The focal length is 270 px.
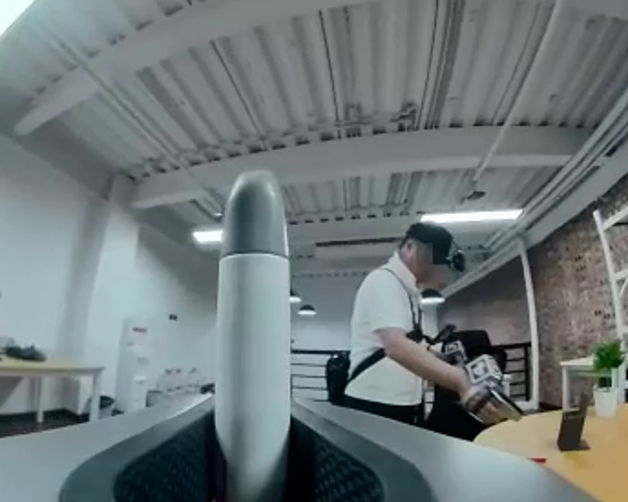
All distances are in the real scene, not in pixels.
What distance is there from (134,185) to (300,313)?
5.829 meters

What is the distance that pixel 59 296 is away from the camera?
3269 mm

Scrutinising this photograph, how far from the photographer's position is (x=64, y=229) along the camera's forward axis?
3401 mm

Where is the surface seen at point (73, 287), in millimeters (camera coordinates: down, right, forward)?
(648, -4001, 3571)

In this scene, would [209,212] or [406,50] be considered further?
[209,212]

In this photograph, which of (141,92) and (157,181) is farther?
(157,181)

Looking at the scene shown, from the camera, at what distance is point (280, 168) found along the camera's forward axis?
4114mm

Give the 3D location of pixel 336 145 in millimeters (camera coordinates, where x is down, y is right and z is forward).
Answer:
(-1572, 373, 4051)

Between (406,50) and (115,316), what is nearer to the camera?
(406,50)

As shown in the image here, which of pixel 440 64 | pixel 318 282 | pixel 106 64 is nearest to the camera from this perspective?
pixel 106 64

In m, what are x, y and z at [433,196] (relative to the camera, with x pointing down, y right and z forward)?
(-1.138, 2.556, 5.817)

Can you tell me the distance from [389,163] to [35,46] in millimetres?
4839

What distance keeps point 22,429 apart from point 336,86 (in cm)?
631.0

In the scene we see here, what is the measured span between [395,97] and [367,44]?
881 mm

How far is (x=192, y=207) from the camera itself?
236.30 inches

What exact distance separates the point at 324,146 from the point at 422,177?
221.5cm

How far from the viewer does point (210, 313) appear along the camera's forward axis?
325.66 inches

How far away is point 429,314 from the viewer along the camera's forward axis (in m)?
9.906

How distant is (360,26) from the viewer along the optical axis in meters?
2.421

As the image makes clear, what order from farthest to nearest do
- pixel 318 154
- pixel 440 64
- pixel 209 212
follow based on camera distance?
1. pixel 209 212
2. pixel 318 154
3. pixel 440 64

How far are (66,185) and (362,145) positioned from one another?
4.839 metres

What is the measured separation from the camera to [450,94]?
327.4 centimetres

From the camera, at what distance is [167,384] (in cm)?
573.5
